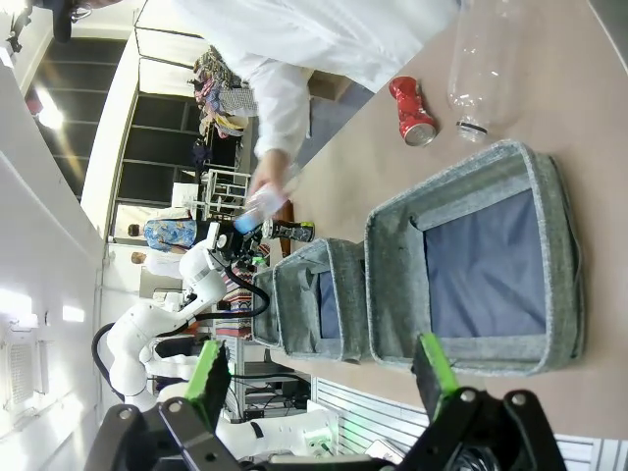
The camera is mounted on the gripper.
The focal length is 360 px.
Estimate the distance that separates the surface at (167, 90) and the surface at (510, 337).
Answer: 6.66m
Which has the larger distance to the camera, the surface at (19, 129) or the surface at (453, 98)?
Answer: The surface at (19, 129)
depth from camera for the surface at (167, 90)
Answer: 5.65m
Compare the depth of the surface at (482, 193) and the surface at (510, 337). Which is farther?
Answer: The surface at (482, 193)
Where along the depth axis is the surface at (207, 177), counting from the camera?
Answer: 5.36m
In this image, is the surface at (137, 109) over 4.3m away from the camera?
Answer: Yep
